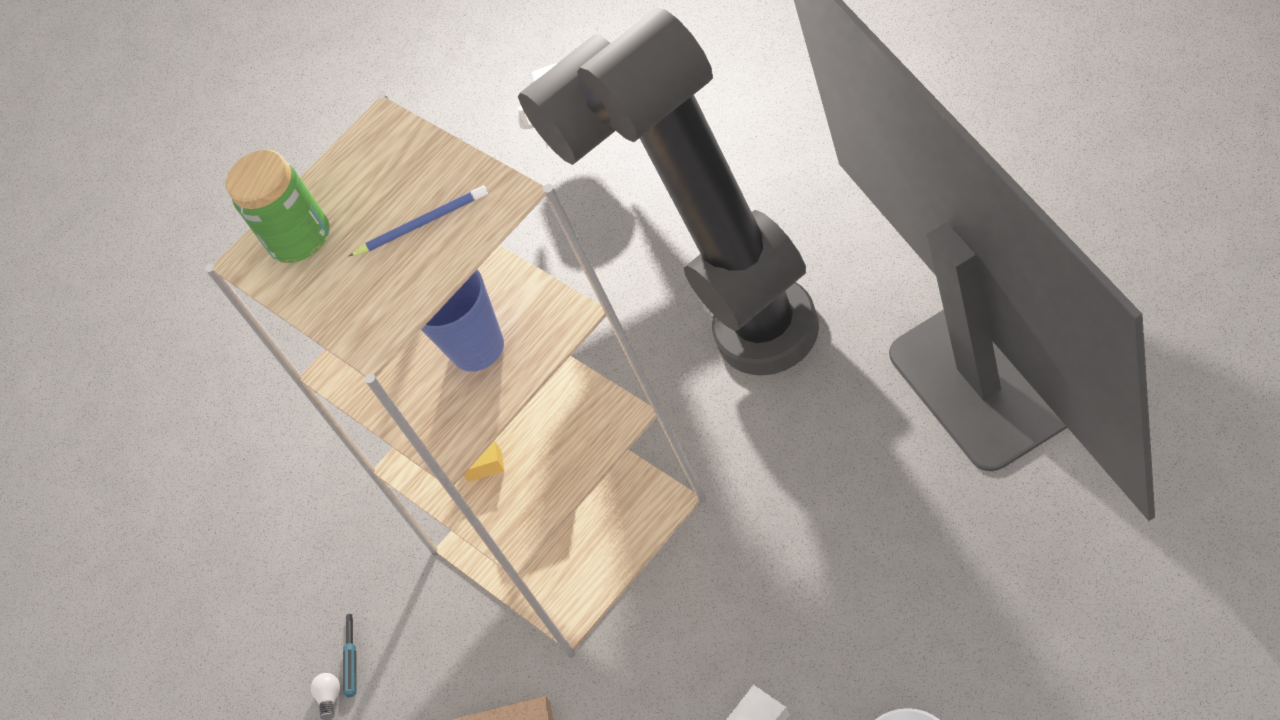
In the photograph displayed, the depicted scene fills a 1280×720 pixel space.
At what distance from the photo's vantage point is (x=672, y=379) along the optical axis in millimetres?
2204

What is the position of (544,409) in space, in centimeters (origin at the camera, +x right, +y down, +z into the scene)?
(-10.6, 5.5, 197.8)

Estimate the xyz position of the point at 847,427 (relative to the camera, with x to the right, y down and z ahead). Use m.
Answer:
(0.246, 0.080, 2.100)

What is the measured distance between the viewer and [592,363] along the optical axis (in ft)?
7.382

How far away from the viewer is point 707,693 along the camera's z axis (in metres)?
1.963

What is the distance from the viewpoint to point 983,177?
1.680 m

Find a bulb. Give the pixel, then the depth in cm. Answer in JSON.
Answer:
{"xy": [325, 693], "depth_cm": 206.0}

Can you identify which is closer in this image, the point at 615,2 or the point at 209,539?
the point at 209,539

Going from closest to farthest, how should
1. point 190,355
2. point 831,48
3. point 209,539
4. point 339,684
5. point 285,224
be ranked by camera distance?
point 285,224, point 831,48, point 339,684, point 209,539, point 190,355

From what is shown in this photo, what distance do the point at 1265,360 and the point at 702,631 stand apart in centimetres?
70.5

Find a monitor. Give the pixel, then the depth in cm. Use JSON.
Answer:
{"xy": [984, 273], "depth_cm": 186.0}

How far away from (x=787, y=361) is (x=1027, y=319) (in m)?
0.405

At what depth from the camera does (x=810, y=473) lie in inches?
81.87

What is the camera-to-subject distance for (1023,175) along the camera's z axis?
7.316 ft

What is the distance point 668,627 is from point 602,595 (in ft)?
0.298

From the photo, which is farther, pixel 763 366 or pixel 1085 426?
pixel 763 366

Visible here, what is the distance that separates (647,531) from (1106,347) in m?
0.659

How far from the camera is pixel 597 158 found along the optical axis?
7.993ft

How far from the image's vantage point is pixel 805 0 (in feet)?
6.239
